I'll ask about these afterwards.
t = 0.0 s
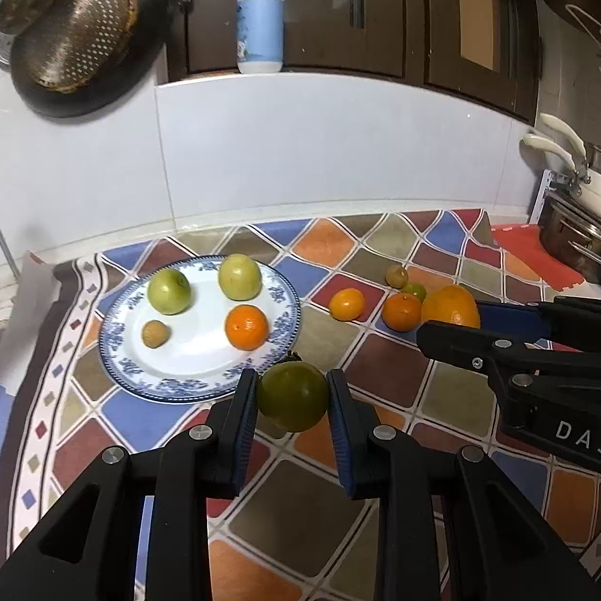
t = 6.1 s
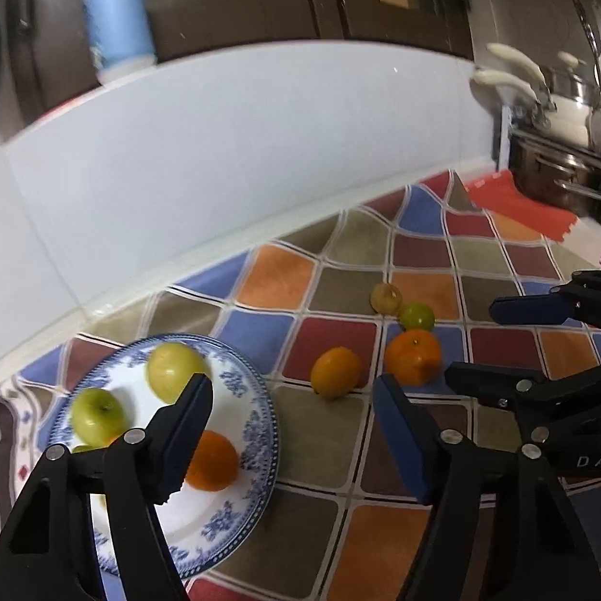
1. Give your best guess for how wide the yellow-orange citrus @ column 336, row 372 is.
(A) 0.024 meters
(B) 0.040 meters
(B) 0.040 meters
